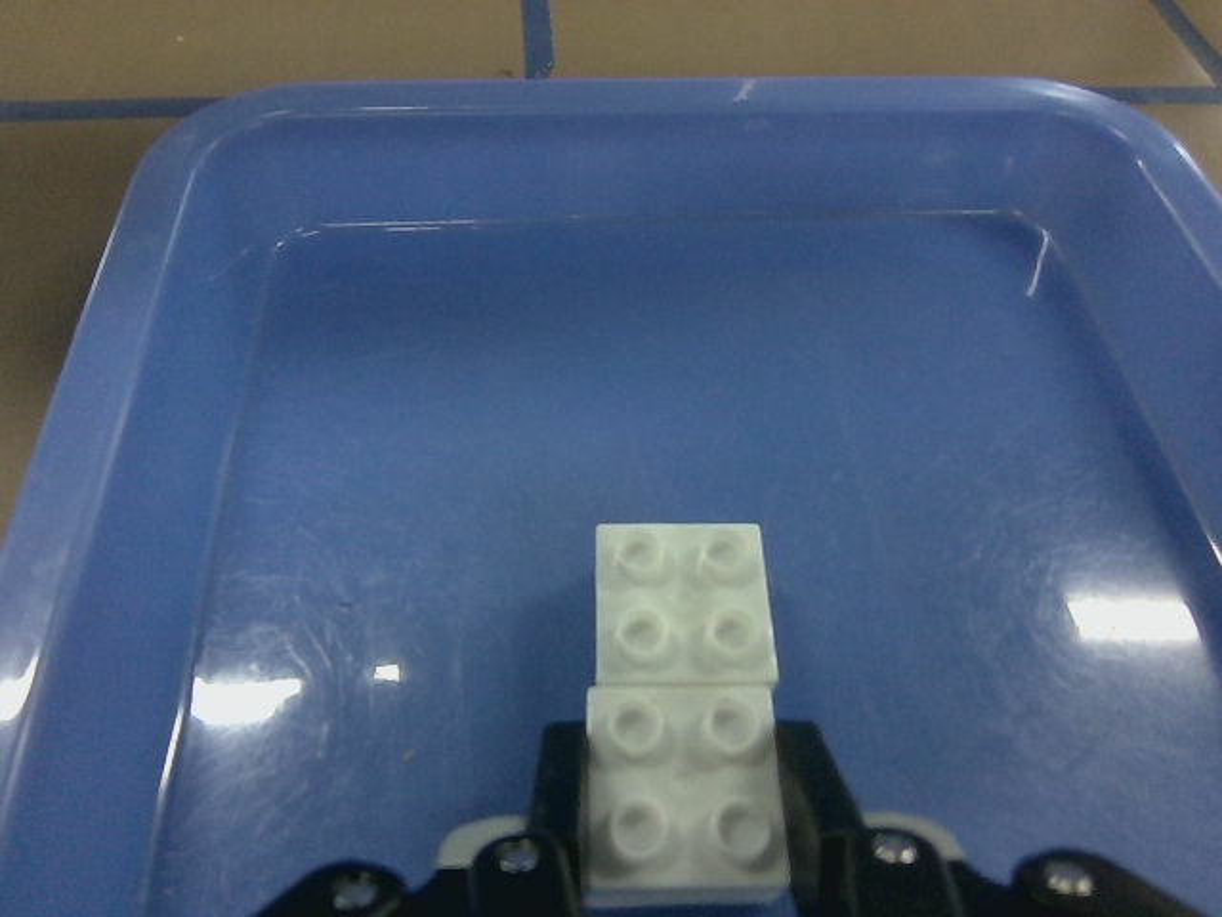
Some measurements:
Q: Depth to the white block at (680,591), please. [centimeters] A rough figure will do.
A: Estimated at 16 centimeters.
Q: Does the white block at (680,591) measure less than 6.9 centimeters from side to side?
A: yes
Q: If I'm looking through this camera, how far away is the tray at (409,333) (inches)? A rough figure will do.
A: Roughly 9 inches.
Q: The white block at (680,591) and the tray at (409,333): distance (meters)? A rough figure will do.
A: Around 0.10 meters, point to point.
